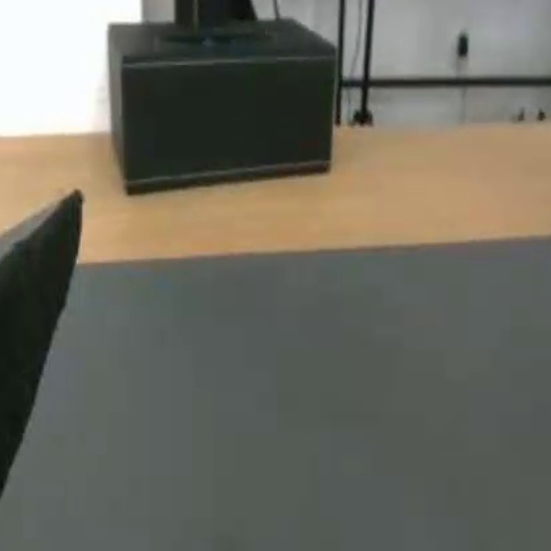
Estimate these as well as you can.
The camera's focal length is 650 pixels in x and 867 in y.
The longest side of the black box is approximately 0.206 m.
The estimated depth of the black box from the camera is 0.589 m.
